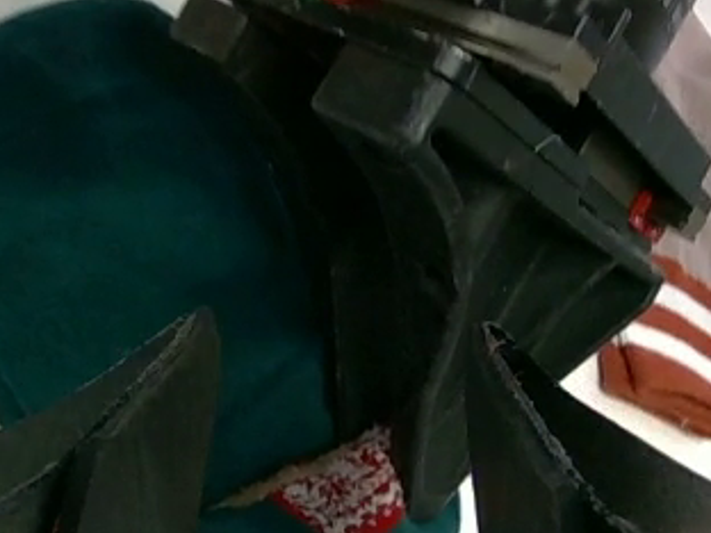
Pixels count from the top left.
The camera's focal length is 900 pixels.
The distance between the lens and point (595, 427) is 0.098 m.
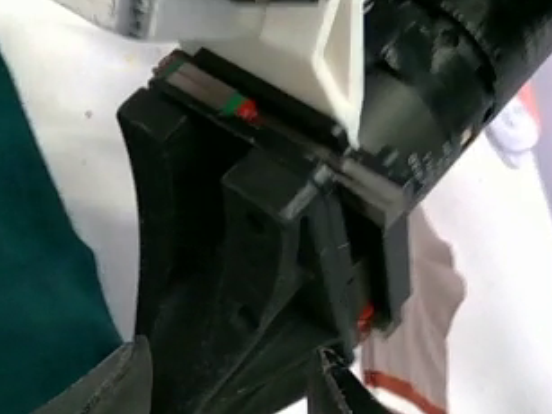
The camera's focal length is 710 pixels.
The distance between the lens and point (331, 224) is 0.169 m.
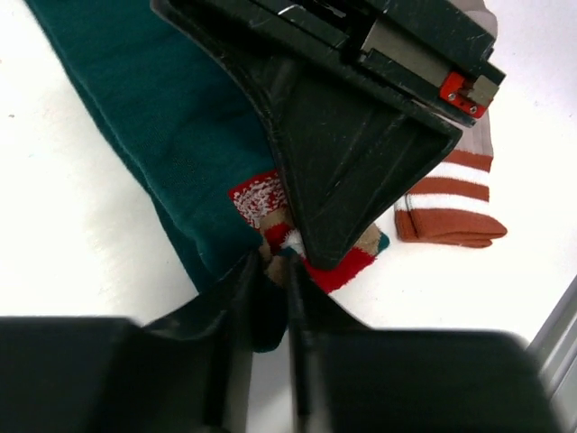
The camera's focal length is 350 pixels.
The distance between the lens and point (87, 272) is 0.140 m.
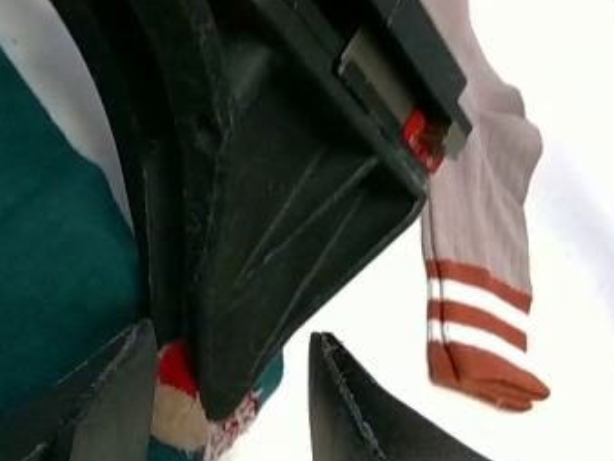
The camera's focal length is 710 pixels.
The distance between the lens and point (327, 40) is 0.145 m.
